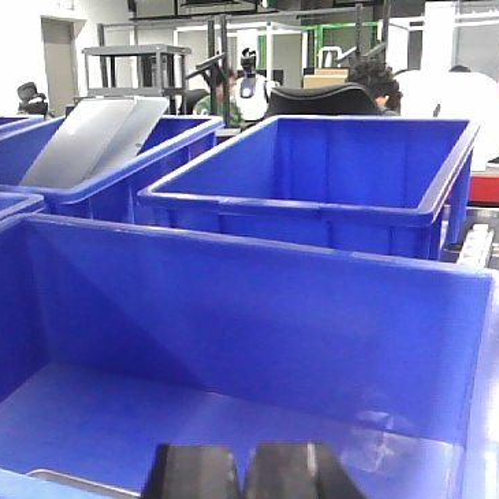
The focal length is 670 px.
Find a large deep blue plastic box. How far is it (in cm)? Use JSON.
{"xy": [350, 183], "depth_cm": 107.4}
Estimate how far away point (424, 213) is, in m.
0.672
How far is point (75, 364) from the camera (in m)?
0.727
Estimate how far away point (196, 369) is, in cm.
67.2
